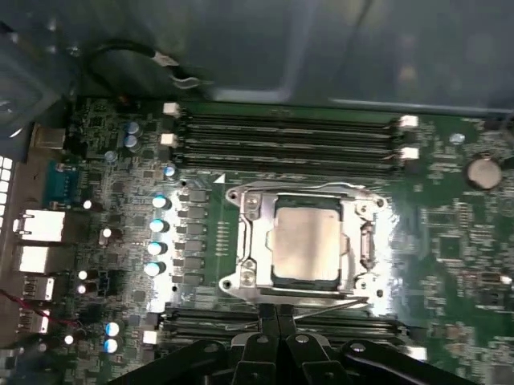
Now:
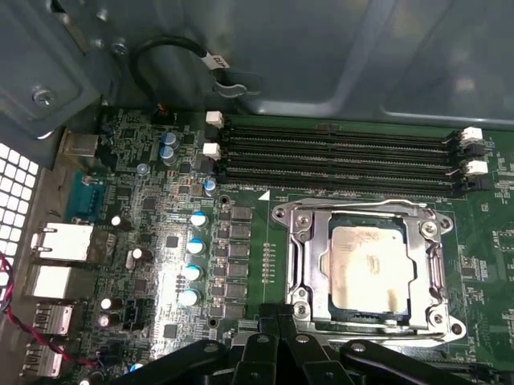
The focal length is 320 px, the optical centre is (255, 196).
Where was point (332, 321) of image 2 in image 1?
[273, 287]
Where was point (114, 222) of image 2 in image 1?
[86, 206]
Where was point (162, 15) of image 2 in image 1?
[107, 24]
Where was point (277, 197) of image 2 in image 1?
[231, 180]
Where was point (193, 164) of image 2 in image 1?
[156, 150]
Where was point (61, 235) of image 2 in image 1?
[38, 220]
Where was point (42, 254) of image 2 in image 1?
[23, 236]
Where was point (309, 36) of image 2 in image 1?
[245, 39]
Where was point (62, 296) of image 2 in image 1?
[43, 271]
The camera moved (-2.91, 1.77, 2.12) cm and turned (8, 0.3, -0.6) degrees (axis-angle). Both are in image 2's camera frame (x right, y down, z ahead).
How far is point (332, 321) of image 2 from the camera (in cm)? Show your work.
Match in image 1: (273, 287)
Lens distortion: small
With the camera's turn undone = (273, 287) rotated by (-8, -0.3, 0.6) degrees = (271, 338)
Shift in x = 271 − 332 = -61 px
Pixels from centre = 271 − 255 = 16 px
Depth = (focal length × move right − pixels from centre × move ahead) / shift = (320 × (-2.91) − 16 × 2.12) / (-61) = (-931.2 − 33.92) / (-61) = -965.12 / (-61) = 15.8 cm
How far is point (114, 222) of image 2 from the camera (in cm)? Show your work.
Match in image 1: (86, 206)
Lens distortion: small
With the camera's turn undone = (86, 206) rotated by (-8, -0.3, 0.6) degrees = (81, 249)
Shift in x = 81 − 114 = -33 px
Pixels from centre = 81 − 255 = -174 px
Depth = (focal length × move right − pixels from centre × move ahead) / shift = (320 × (-2.91) − (-174) × 2.12) / (-33) = (-931.2 − (-368.88)) / (-33) = -562.32 / (-33) = 17.0 cm
